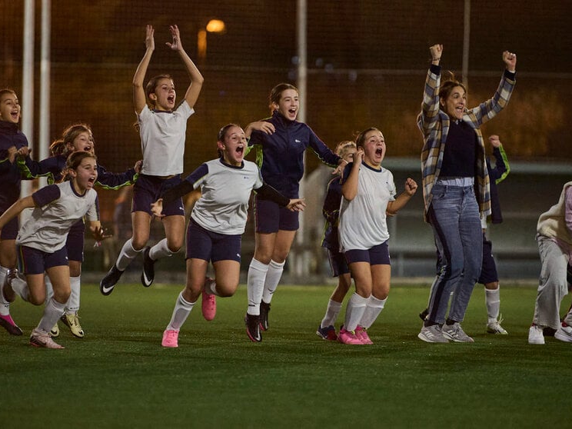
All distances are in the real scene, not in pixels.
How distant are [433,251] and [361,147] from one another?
18.5 metres

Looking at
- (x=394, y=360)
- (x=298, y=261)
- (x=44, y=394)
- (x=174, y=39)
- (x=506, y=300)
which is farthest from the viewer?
(x=298, y=261)

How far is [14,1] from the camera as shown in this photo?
30.6 m

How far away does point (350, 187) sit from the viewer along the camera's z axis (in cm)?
1482

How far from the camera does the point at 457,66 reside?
111 feet

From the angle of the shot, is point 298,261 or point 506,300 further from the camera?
point 298,261

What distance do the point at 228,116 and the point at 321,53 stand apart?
6.75 ft

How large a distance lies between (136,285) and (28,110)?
9.72 feet

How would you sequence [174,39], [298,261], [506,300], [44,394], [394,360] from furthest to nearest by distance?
1. [298,261]
2. [506,300]
3. [174,39]
4. [394,360]
5. [44,394]

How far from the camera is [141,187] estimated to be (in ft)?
56.6

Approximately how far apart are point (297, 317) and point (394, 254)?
1389 centimetres

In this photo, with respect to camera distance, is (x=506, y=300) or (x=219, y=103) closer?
(x=506, y=300)

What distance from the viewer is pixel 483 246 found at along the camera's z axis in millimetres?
17510

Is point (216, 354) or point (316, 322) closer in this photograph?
point (216, 354)

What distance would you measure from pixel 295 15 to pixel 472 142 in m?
16.8

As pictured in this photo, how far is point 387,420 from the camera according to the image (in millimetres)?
9135

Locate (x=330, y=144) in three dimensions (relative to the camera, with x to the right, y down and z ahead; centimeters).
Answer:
(78, -122, 3646)

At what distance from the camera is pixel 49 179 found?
704 inches

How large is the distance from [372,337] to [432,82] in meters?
2.29

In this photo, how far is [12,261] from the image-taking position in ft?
55.1

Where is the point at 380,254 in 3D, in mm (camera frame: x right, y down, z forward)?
(679, 291, 15148)

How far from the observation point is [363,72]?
108 feet

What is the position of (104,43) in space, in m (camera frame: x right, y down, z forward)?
(-2.94, -2.77, 34.08)
